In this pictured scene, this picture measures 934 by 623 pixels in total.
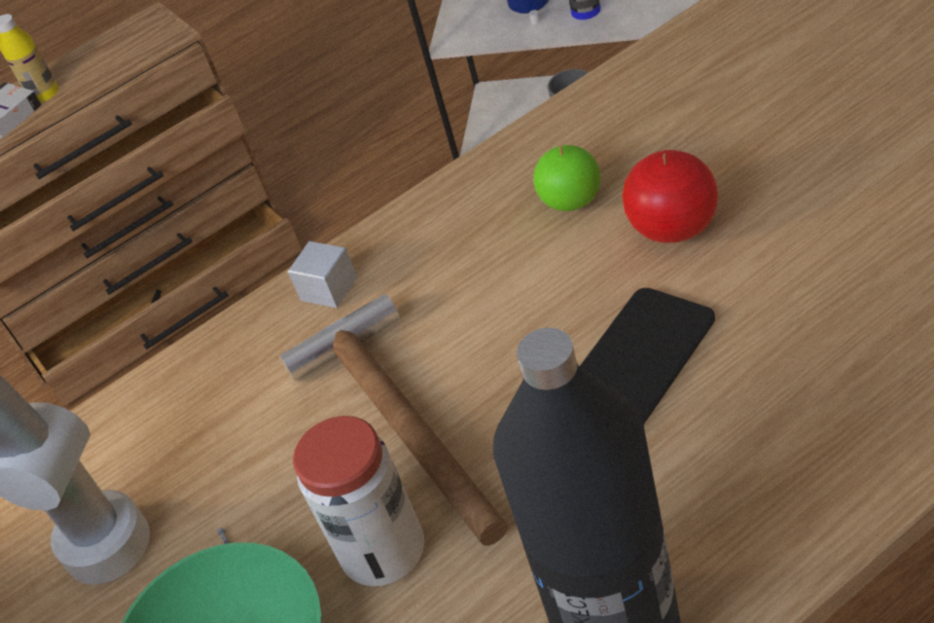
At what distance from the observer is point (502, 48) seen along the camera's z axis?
220.2 centimetres

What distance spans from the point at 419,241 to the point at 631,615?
52.2cm

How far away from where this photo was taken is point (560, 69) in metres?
2.553

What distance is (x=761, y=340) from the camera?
104.8 cm

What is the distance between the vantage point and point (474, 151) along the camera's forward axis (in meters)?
1.298

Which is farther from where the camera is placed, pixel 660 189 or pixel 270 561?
pixel 660 189

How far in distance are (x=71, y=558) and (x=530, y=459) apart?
0.476m

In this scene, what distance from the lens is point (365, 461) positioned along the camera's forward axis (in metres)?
0.878

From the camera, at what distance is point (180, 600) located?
0.965 meters

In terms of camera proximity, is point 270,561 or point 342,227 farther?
point 342,227

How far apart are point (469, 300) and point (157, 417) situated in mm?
299

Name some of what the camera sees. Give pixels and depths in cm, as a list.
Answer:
- hammer (396, 409): 104.9 cm
- block (322, 274): 115.8 cm

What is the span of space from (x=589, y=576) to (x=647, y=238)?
17.75 inches

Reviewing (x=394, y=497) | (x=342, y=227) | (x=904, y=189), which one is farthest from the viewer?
(x=342, y=227)

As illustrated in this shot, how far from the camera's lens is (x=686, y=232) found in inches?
43.65

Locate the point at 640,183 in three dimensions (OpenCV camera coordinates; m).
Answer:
(0.151, -0.111, 1.105)

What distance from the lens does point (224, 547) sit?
962 mm

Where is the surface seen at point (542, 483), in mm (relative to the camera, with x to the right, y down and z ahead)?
(42, 95, 699)
